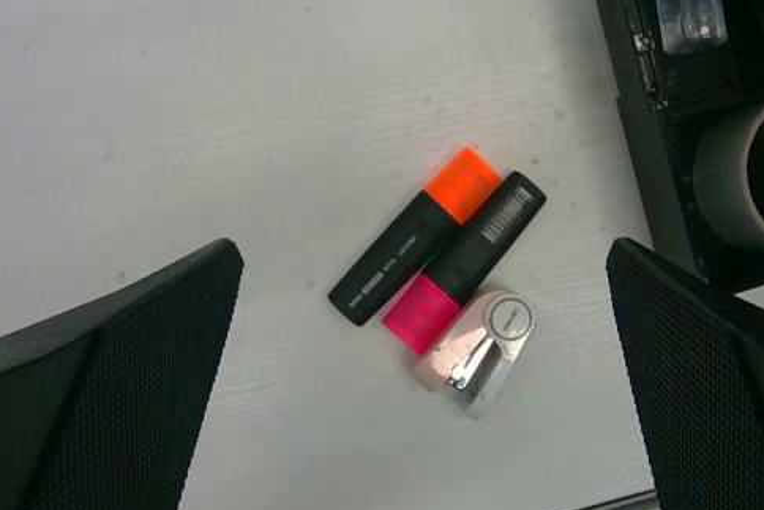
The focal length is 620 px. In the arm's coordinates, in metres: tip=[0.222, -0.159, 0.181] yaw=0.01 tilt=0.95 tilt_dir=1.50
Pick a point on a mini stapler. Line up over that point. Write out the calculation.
Mini stapler: pixel (480, 343)
Going straight down, the gripper lands at: (395, 263)
Offset right in the picture ~ 0.042 m
Offset up in the picture ~ -0.038 m
Picture right, in the arm's axes = (cos(yaw), sin(yaw)) = (cos(0.01), sin(0.01)) = (1.000, 0.010)
Picture up, in the arm's axes = (-sin(yaw), cos(yaw)) = (-0.010, 1.000)
Move = offset right * picture right + offset up * picture up = 0.042 * (1.000, 0.010) + (-0.038) * (-0.010, 1.000) = (0.042, -0.038) m
Target = tip + move = (0.222, -0.159) + (0.042, -0.038) = (0.264, -0.197) m
Length of the move = sqrt(0.042**2 + (-0.038)**2) = 0.057 m
Lined up before the move (within 0.02 m)? 0.057 >= 0.02, so no
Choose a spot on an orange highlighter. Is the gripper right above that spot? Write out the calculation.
Orange highlighter: pixel (409, 240)
Going straight down, the gripper lands at: (395, 263)
Offset right in the picture ~ 0.007 m
Offset up in the picture ~ 0.011 m
Picture right, in the arm's axes = (cos(yaw), sin(yaw)) = (cos(0.01), sin(0.01)) = (1.000, 0.010)
Picture up, in the arm's axes = (-sin(yaw), cos(yaw)) = (-0.010, 1.000)
Move = offset right * picture right + offset up * picture up = 0.007 * (1.000, 0.010) + 0.011 * (-0.010, 1.000) = (0.007, 0.011) m
Target = tip + move = (0.222, -0.159) + (0.007, 0.011) = (0.229, -0.148) m
Length of the move = sqrt(0.007**2 + 0.011**2) = 0.013 m
Lined up (within 0.02 m)? 0.013 < 0.02, so yes
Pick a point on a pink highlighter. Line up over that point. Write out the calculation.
Pink highlighter: pixel (464, 264)
Going straight down, the gripper lands at: (395, 263)
Offset right in the picture ~ 0.034 m
Offset up in the picture ~ 0.000 m
Picture right, in the arm's axes = (cos(yaw), sin(yaw)) = (cos(0.01), sin(0.01)) = (1.000, 0.010)
Picture up, in the arm's axes = (-sin(yaw), cos(yaw)) = (-0.010, 1.000)
Move = offset right * picture right + offset up * picture up = 0.034 * (1.000, 0.010) + 0.000 * (-0.010, 1.000) = (0.034, 0.000) m
Target = tip + move = (0.222, -0.159) + (0.034, 0.000) = (0.256, -0.159) m
Length of the move = sqrt(0.034**2 + 0.000**2) = 0.034 m
Lined up before the move (within 0.02 m)? 0.034 >= 0.02, so no
